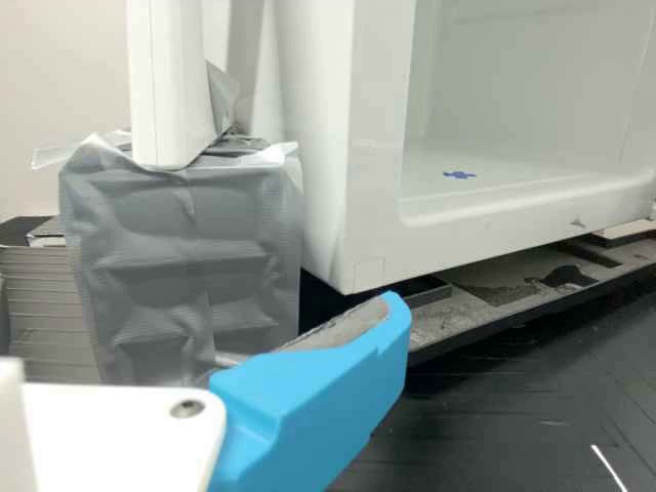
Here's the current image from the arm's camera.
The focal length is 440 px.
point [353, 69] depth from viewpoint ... 19.0 centimeters
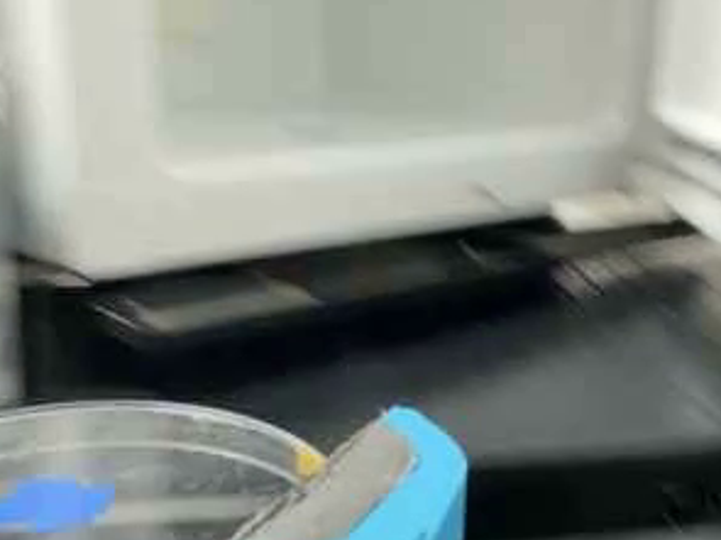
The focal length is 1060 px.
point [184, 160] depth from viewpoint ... 40.5 centimeters
